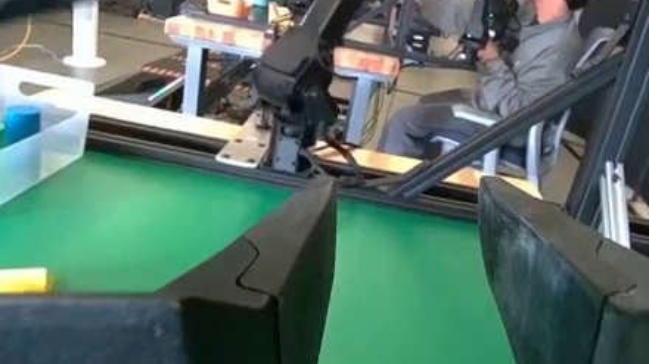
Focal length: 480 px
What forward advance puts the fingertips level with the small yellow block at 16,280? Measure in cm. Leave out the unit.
16.0

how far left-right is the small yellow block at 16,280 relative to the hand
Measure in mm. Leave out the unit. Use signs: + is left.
244

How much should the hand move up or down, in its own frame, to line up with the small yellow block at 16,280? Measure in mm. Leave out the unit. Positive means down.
153

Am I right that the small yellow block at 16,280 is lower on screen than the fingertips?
yes

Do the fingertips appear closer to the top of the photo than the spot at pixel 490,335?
yes

